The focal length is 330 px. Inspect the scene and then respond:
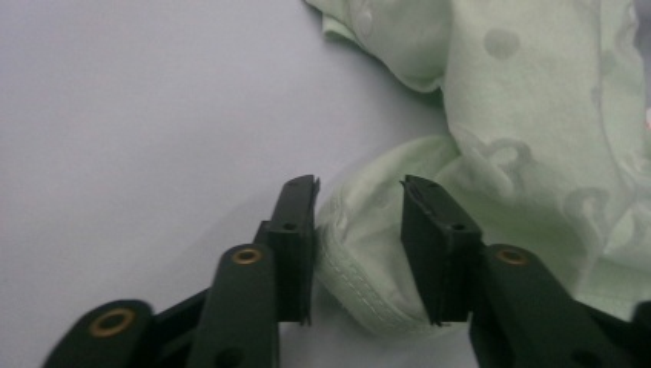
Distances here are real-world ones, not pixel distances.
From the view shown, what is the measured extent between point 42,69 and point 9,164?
2.10 inches

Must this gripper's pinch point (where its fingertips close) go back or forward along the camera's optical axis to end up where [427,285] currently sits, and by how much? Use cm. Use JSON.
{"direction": "back", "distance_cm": 3.5}

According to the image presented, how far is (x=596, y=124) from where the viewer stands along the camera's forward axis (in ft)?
0.300

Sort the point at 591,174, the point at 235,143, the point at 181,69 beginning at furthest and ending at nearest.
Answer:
the point at 181,69 → the point at 235,143 → the point at 591,174

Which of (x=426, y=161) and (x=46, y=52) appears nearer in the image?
(x=426, y=161)

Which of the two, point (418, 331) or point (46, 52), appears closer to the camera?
point (418, 331)

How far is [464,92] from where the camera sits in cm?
9.9

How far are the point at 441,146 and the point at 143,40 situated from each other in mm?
153

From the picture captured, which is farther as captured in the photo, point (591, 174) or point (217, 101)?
point (217, 101)

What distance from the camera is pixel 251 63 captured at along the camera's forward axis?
0.528ft

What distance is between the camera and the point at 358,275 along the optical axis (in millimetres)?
87

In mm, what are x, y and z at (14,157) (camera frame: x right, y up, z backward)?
(-120, 10, -127)

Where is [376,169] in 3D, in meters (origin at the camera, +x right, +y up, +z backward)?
(0.016, 0.005, -0.102)

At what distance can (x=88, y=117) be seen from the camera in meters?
0.139

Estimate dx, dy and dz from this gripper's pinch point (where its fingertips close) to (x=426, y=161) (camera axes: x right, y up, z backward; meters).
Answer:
(0.025, 0.015, -0.001)

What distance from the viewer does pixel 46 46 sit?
0.525 ft

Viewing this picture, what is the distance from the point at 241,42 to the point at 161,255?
0.113 metres

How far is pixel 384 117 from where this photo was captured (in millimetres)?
140

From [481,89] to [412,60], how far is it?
4.6 cm

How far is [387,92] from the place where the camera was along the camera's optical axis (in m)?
0.153

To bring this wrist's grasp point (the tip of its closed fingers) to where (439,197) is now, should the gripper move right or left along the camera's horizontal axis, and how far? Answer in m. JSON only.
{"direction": "right", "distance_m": 0.020}

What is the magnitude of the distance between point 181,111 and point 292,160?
54 mm

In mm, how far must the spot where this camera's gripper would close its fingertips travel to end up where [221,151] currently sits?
59

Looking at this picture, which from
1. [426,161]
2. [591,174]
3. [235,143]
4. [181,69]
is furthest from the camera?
[181,69]

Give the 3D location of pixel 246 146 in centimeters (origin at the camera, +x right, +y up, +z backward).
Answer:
(-3.2, 1.5, -13.5)

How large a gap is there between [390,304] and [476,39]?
0.079 m

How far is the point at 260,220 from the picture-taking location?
11.9 centimetres
